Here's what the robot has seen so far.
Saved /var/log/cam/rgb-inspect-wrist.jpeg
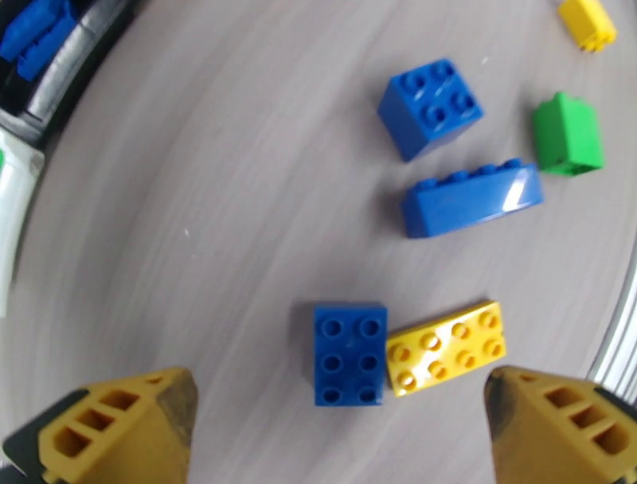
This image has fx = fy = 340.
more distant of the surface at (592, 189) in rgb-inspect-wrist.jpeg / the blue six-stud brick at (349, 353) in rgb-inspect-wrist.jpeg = The surface at (592, 189) in rgb-inspect-wrist.jpeg
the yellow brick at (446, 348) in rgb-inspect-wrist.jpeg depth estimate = 15 centimetres
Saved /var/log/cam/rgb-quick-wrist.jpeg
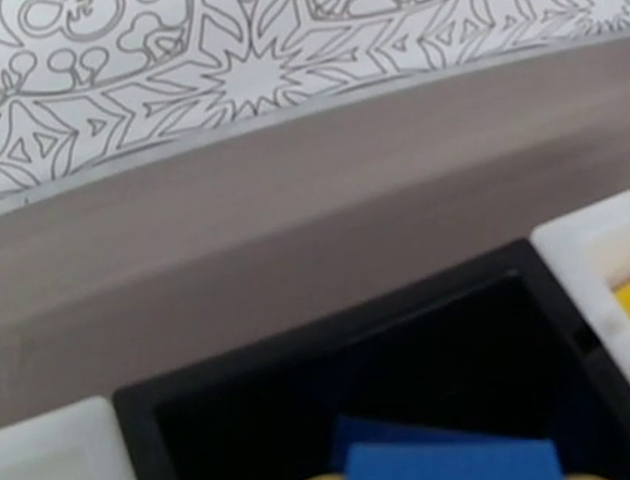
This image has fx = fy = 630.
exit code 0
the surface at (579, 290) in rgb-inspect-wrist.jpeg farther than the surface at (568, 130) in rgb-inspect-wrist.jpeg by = 3 centimetres
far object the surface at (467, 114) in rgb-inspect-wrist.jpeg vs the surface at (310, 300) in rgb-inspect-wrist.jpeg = The surface at (310, 300) in rgb-inspect-wrist.jpeg
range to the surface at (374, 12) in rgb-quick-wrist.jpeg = 31 centimetres
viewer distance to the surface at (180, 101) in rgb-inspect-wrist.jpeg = 16 centimetres
